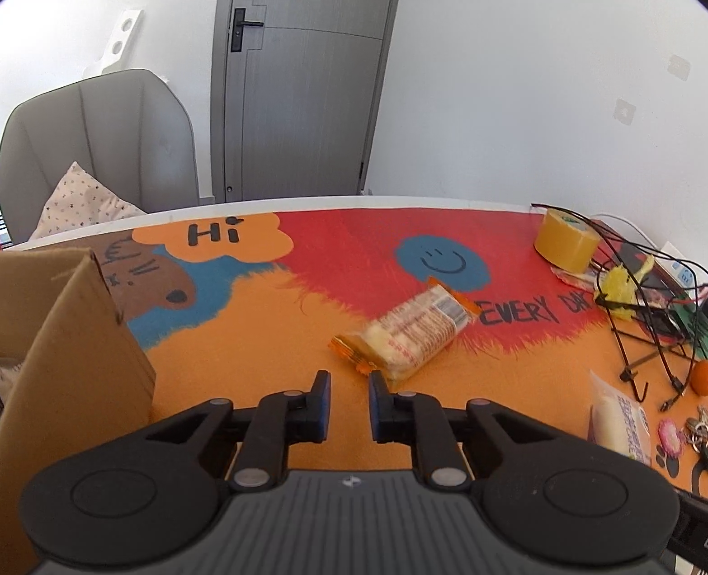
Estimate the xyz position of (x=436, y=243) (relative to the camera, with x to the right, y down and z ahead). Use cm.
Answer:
(8.3, -4.4, 33.2)

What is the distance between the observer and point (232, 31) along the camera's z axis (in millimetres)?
1132

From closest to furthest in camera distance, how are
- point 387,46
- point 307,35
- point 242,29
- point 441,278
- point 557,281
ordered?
1. point 441,278
2. point 557,281
3. point 242,29
4. point 307,35
5. point 387,46

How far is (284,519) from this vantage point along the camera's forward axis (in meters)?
0.046

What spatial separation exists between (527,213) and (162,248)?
48.4 cm

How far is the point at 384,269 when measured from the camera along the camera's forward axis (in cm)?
28.4

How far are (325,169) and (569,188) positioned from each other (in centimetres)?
135.8

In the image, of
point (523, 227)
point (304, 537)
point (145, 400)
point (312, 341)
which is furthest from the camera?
point (523, 227)

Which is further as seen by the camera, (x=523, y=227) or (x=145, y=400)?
(x=523, y=227)

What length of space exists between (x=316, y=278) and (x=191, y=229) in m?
0.139

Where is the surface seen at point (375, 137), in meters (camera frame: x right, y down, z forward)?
(0.117, -0.811, 1.694)

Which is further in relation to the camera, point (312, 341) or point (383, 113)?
point (383, 113)

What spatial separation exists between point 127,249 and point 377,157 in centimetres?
162.9

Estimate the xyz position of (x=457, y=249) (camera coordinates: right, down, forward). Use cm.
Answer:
(10.5, -3.9, 33.0)

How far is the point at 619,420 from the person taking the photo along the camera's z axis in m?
0.128

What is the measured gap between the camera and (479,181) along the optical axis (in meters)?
1.016

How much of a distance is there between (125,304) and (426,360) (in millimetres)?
214

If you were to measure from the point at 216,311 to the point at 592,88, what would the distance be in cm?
88.6

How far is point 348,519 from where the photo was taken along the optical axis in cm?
4.7

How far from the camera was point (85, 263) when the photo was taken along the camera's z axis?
9.0 centimetres

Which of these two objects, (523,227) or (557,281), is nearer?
(557,281)

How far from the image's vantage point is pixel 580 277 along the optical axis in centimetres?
33.1

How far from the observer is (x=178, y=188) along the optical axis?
0.646m
